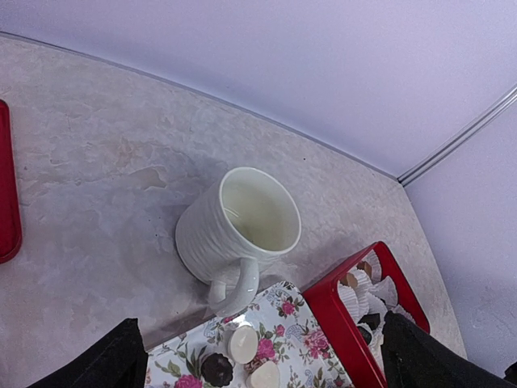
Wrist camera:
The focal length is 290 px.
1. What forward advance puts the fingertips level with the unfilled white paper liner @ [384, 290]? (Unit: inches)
Estimated 9.3 in.
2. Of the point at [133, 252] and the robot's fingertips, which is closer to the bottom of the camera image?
The robot's fingertips are closer to the bottom edge than the point at [133, 252].
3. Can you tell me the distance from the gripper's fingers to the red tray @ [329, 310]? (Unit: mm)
227 mm from the fingertips.
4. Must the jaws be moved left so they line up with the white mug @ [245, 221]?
Yes.
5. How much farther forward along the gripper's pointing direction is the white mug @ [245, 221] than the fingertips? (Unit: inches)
7.9 in.
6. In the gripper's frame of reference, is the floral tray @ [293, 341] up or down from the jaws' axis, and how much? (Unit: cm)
The up/down move of the end effector in its own frame that lines it up with the floral tray @ [293, 341] is 18.4 cm down.
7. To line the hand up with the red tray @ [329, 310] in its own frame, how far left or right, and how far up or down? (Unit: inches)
The alignment correction needed for the red tray @ [329, 310] in the gripper's own frame is 3.0 in to the right and 6.2 in down.
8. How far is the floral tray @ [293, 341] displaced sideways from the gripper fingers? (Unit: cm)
From here, 3.7 cm to the right.
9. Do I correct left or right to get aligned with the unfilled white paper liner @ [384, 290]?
Right, as far as I can tell.
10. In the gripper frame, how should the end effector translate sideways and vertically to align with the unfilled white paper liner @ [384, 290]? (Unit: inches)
You'd move 7.9 in to the right and 9.0 in down.
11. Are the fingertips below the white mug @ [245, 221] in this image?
Yes.
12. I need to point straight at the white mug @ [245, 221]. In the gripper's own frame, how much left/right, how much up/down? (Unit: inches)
To center the white mug @ [245, 221] on the tool axis, the gripper moves 0.6 in to the left and 2.9 in down.
